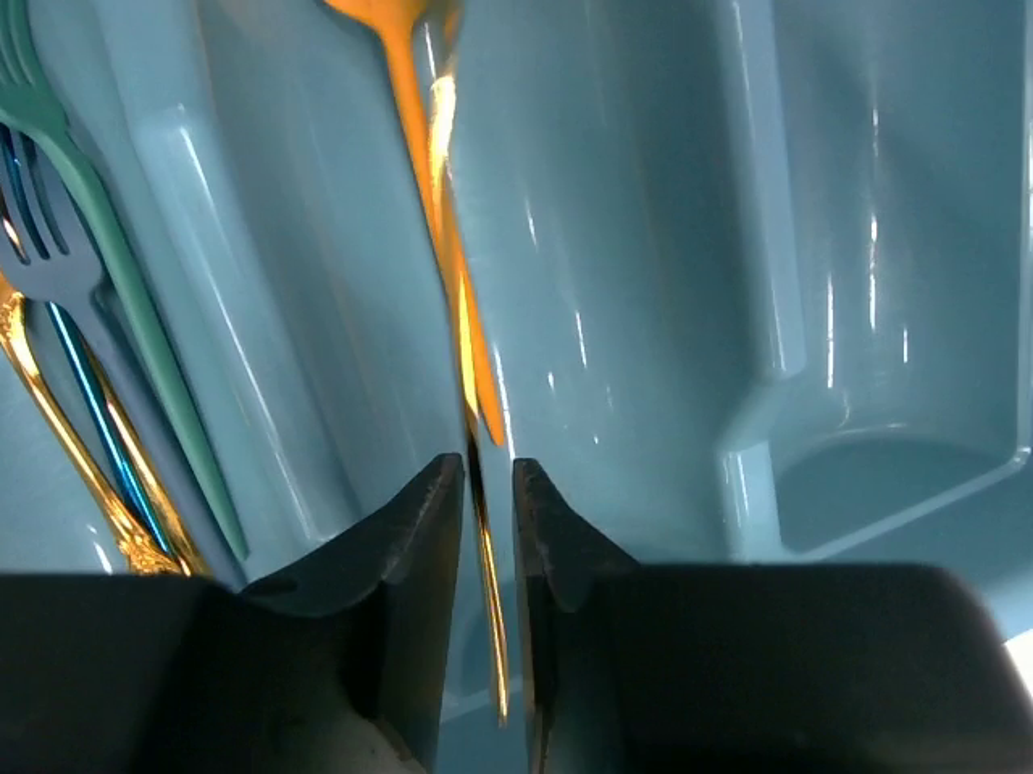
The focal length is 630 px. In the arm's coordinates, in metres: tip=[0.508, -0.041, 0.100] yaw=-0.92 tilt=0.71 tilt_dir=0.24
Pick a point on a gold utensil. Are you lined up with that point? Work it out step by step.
Gold utensil: at (146, 557)
Where the gripper would land if lowered straight down: (435, 408)
Gap right in the image: about -0.090 m
Gap up in the image: about -0.041 m
Image right, in the arm's axes = (cos(yaw), sin(yaw)) = (cos(-0.92), sin(-0.92)) = (0.606, -0.796)
Image up, in the arm's axes = (-sin(yaw), cos(yaw)) = (0.796, 0.606)
Move = gap right * image right + gap up * image up = -0.090 * (0.606, -0.796) + (-0.041) * (0.796, 0.606) = (-0.087, 0.047) m
Goal = tip + move = (0.508, -0.041) + (-0.087, 0.047) = (0.421, 0.006) m
Distance to move = sqrt((-0.087)^2 + 0.047^2) = 0.099 m
Lined up (within 0.02 m)? 0.099 >= 0.02, so no
